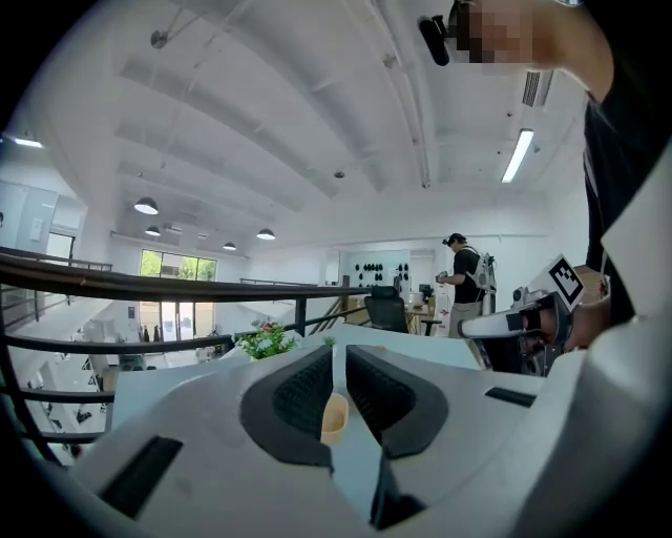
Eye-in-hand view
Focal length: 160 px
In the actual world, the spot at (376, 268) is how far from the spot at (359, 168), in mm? 3437mm
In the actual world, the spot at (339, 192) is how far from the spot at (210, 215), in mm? 4549mm
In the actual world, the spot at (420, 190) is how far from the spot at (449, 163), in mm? 968mm
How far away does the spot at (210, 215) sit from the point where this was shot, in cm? 453.1cm
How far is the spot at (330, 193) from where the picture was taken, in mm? 4327mm
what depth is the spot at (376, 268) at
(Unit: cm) 558.2cm
